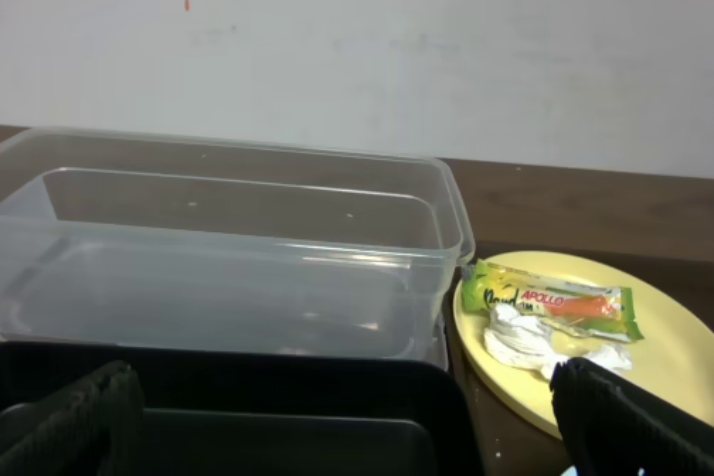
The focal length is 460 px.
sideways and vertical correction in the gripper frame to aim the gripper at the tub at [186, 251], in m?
Left: 0.087 meters / down: 0.055 meters
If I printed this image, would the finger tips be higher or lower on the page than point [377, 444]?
Higher
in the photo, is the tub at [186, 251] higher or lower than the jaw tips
Higher
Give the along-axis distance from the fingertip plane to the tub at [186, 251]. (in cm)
15.1 centimeters
